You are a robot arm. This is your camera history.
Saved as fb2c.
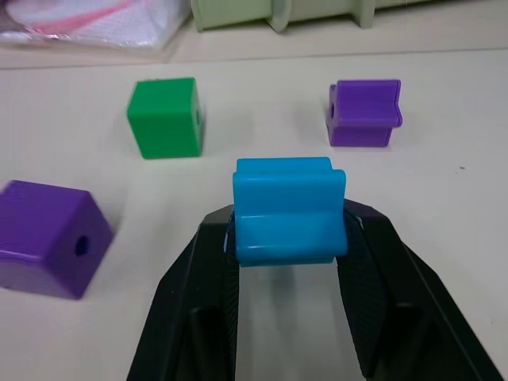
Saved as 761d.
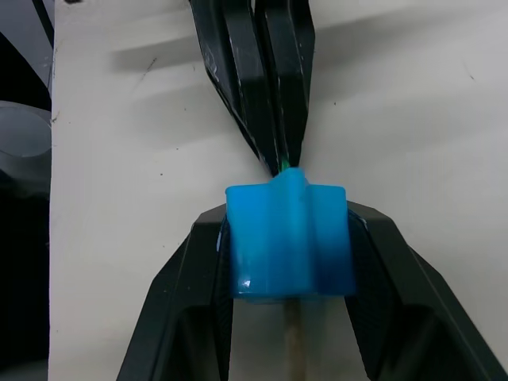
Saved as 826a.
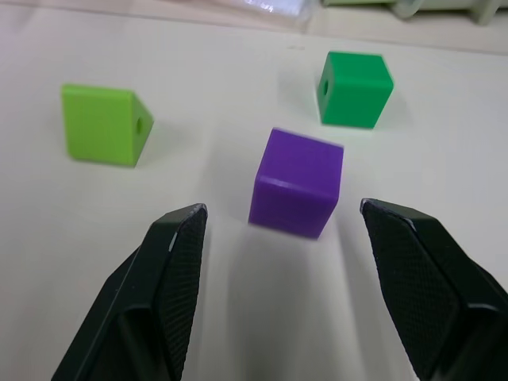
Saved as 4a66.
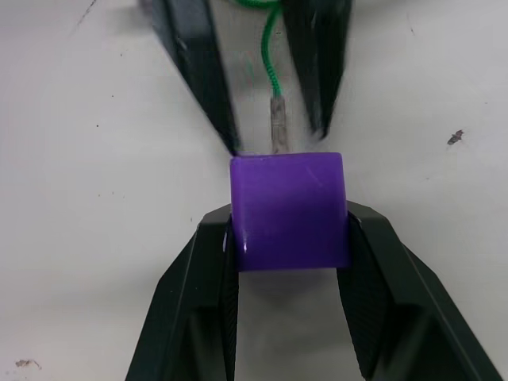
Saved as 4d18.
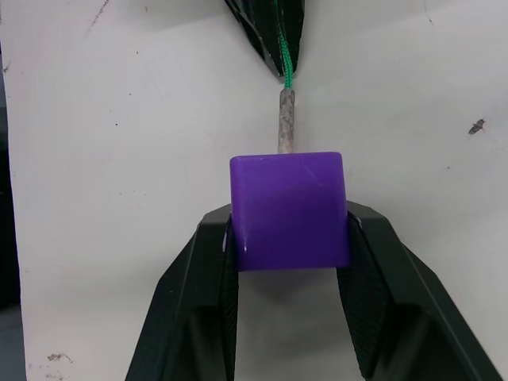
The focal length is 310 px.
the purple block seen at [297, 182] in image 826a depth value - 4 inches
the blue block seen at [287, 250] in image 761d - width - 1 inch
